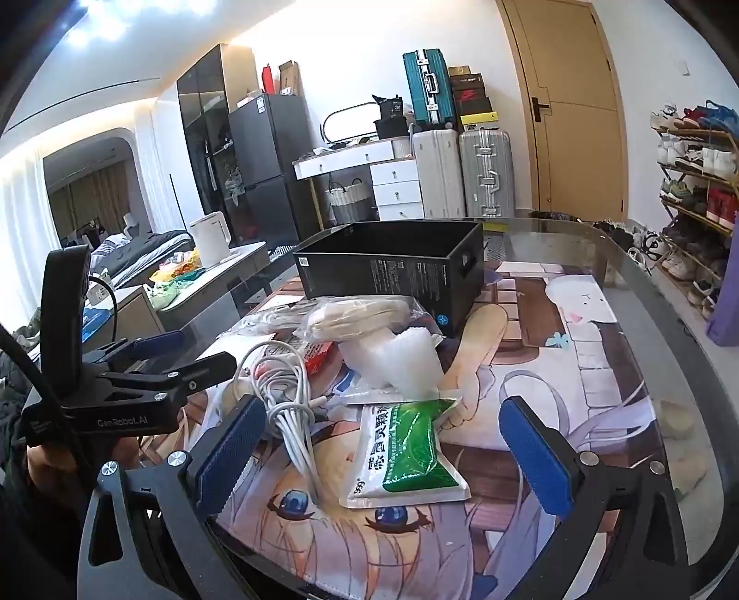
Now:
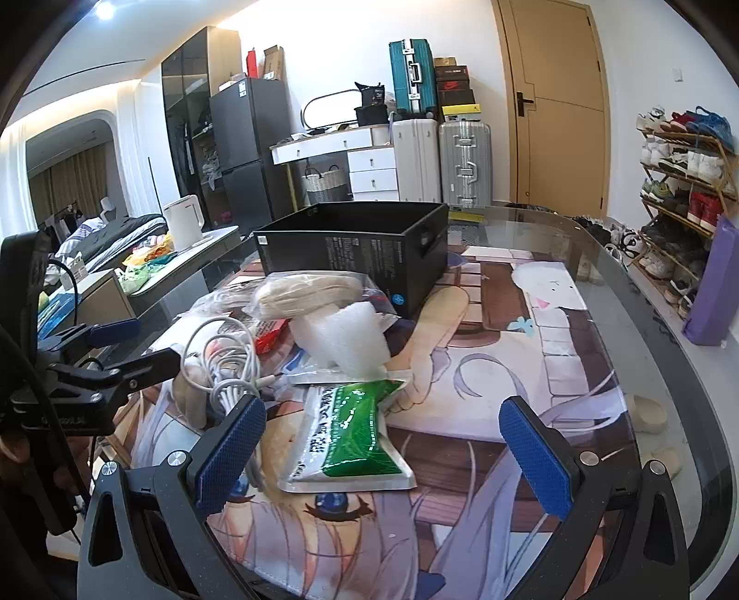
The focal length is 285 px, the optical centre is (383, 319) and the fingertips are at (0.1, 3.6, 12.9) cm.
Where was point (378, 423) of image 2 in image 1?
[434, 440]
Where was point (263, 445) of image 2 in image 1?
[318, 463]
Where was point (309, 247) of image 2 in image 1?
[352, 269]
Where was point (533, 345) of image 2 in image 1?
[570, 360]
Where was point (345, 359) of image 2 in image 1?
[401, 380]
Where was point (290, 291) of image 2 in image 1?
[345, 316]
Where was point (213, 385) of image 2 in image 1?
[267, 408]
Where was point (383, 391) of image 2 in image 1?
[437, 409]
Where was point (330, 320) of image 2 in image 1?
[387, 344]
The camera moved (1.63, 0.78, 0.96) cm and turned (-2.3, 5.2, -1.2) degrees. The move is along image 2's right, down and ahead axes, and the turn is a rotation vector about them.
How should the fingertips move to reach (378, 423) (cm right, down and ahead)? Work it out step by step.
Match in image 1: (434, 440)
Lens distortion: too large to triangulate
Depth ~ 13.9 cm
Right of the camera ~ -0.2 cm
Down from the camera ~ 5.3 cm
From the fingertips = (right, down, depth) - fingertips = (-0.2, 5.3, 13.9) - (0.1, 3.6, 12.9) = (-0.3, 1.7, 1.0) cm
Between the fingers? no
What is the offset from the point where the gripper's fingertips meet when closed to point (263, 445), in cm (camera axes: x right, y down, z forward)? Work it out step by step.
Match in image 1: (318, 463)
Lens distortion: too large to triangulate
Depth ~ 14.7 cm
Right of the camera ~ -7.2 cm
Down from the camera ~ 7.5 cm
From the fingertips = (right, down, depth) - fingertips = (-7.2, 7.5, 14.7) - (0.1, 3.6, 12.9) = (-7.3, 3.9, 1.8) cm
Between the fingers? no
